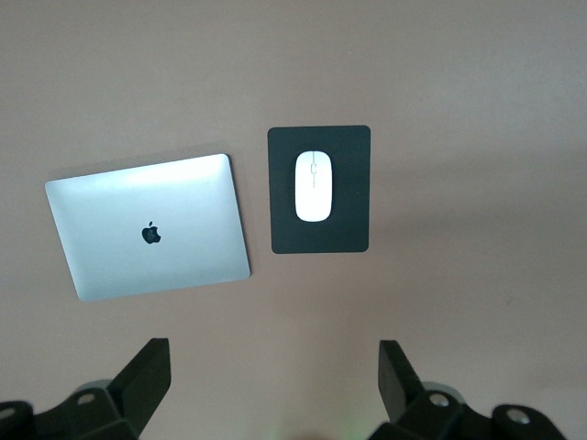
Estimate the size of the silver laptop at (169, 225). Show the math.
Actual span: about 30.6 cm
Opposite edges: (61, 243), (239, 215)
Span in pixels = sqrt((239 - 61)^2 + (243 - 215)^2) = 180 px
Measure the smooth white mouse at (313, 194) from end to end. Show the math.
Actual span: about 11.1 cm
Opposite edges: (313, 151), (313, 221)
Span in pixels = 221 - 151 = 70 px
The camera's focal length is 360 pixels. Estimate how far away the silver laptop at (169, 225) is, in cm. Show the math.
Depth = focal length * actual span / span in pixels = 360 * 30.6 / 180 = 61.2 cm
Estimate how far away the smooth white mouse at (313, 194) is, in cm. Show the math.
Depth = focal length * actual span / span in pixels = 360 * 11.1 / 70 = 57.1 cm
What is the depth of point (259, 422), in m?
0.680
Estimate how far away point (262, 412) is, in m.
0.676
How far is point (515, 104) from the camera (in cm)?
56.2
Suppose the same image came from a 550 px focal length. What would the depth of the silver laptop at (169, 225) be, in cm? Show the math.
Depth = focal length * actual span / span in pixels = 550 * 30.6 / 180 = 93.5 cm
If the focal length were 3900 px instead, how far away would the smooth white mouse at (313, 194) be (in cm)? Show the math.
Depth = focal length * actual span / span in pixels = 3900 * 11.1 / 70 = 618.4 cm
